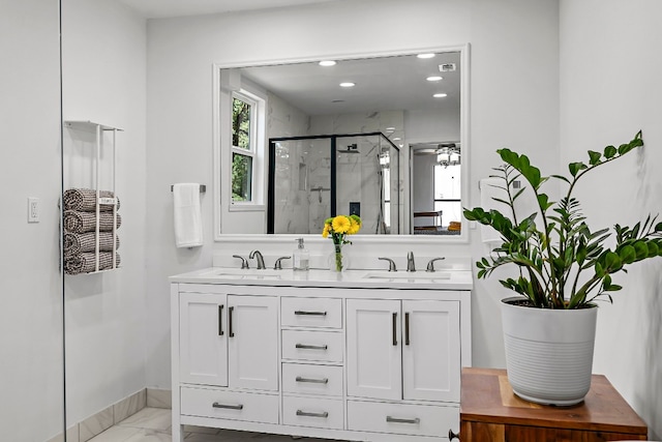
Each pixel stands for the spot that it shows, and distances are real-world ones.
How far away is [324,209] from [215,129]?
0.83m

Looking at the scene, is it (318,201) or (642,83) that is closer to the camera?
(642,83)

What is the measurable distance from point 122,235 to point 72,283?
0.48m

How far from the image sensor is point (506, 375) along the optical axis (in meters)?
1.53

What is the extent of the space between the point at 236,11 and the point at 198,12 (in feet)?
0.78

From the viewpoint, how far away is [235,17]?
130 inches

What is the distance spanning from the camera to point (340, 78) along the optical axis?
315 centimetres

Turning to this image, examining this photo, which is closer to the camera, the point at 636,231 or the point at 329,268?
the point at 636,231

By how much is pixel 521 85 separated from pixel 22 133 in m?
2.36

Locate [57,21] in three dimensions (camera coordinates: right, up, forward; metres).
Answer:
(-1.02, 0.74, 2.02)

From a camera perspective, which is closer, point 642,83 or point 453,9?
point 642,83

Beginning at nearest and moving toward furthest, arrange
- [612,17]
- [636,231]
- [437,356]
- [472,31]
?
[636,231]
[612,17]
[437,356]
[472,31]

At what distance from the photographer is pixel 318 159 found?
3.17 meters

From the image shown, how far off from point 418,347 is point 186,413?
4.14ft

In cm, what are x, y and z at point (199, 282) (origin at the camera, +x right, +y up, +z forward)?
(-68, -31, 278)

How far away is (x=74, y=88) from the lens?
9.37 ft

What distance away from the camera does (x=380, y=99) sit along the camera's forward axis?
3096 mm

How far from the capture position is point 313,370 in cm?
263

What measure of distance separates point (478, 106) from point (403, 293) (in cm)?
115

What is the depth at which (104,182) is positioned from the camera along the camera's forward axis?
3039mm

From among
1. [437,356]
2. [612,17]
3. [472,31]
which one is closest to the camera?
[612,17]

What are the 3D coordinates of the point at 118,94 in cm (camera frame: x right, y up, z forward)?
(-125, 74, 318)

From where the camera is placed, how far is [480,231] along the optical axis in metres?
2.94
